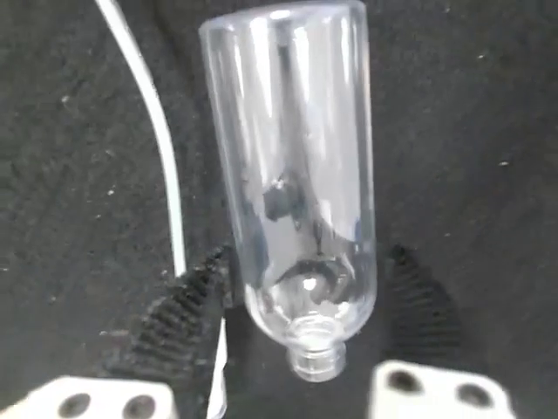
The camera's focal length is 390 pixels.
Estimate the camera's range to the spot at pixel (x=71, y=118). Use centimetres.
12.9

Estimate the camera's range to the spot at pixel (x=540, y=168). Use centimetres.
14.2

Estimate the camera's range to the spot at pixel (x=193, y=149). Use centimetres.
13.5

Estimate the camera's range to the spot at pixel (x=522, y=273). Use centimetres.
15.4

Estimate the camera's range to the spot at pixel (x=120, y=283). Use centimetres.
15.3

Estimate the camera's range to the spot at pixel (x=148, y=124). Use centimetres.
13.2

